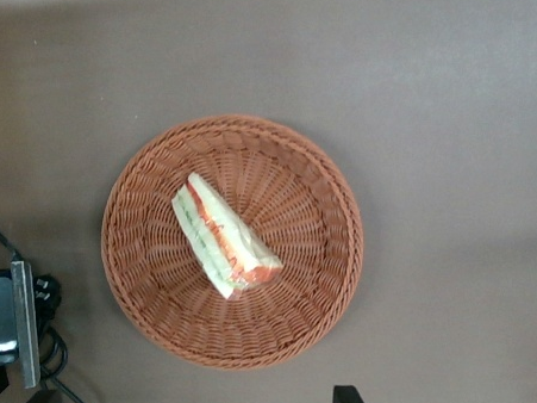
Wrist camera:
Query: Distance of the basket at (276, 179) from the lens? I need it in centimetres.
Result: It's about 54.1 centimetres away.
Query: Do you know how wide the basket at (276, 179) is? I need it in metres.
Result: Best guess: 0.290 metres.
